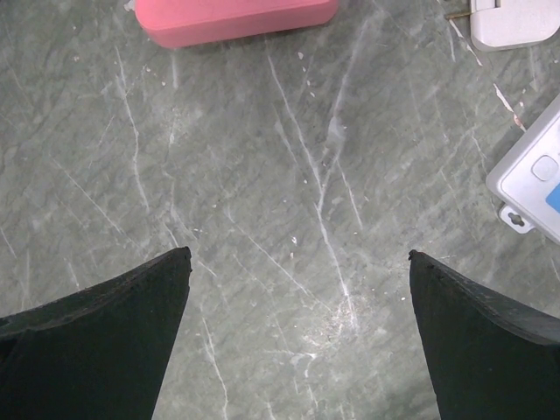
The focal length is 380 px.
If I put my fingers on the left side of the white adapter near (512, 24), from the camera's view, are they between the white adapter near (512, 24) and the pink adapter near (179, 22)?
yes
If the pink adapter near (179, 22) is towed to the left on screen, is it being pulled toward the white adapter near (512, 24)?
no
